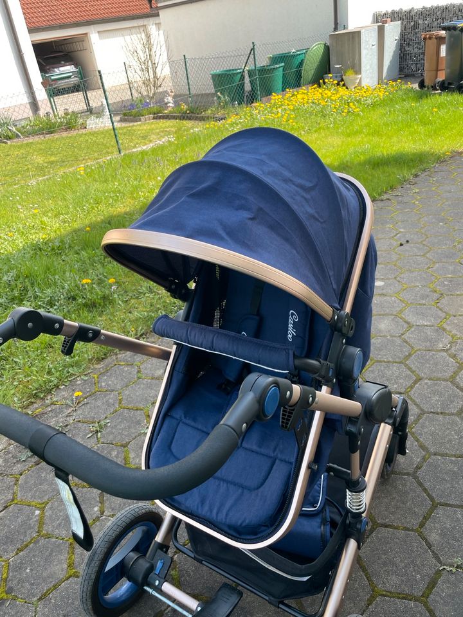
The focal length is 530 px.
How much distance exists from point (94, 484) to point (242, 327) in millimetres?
1266

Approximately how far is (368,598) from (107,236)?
178cm

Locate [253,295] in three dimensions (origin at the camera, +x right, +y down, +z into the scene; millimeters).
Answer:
(95, -54, 2258)

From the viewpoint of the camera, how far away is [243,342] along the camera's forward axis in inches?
72.6

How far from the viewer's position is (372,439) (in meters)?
2.38

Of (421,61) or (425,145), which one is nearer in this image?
(425,145)

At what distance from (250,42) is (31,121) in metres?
6.88

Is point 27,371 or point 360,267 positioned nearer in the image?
point 360,267

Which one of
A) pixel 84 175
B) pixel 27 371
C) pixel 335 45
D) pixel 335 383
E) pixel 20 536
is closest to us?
pixel 335 383

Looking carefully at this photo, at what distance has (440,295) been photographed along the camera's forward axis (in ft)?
13.9

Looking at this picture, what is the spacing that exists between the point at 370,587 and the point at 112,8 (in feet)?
85.2

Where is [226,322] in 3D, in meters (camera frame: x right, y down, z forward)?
(-0.02, 0.07, 2.38)

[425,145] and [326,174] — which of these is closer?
[326,174]

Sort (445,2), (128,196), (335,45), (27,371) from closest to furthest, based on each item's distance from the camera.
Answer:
1. (27,371)
2. (128,196)
3. (335,45)
4. (445,2)

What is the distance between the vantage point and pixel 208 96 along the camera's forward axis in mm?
16312

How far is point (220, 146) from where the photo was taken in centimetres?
214

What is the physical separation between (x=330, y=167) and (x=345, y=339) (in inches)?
221

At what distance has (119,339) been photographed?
2.15 metres

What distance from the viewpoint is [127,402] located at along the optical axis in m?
3.42

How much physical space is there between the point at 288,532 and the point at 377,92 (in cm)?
1114

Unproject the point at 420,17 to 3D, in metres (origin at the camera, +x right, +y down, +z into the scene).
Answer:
(5.06, -7.77, 14.09)

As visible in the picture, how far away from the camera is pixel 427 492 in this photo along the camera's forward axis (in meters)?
2.58

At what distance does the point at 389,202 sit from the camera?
620 cm
